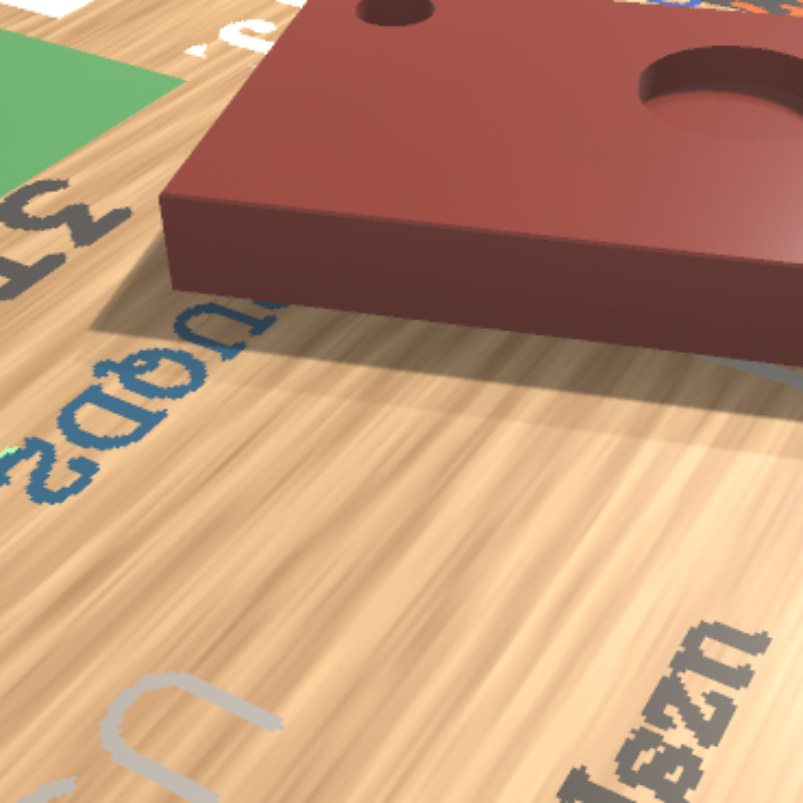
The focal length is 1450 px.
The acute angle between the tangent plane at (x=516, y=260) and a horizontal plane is 90 deg.
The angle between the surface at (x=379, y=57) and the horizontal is 0 deg.
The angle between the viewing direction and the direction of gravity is 51 deg.
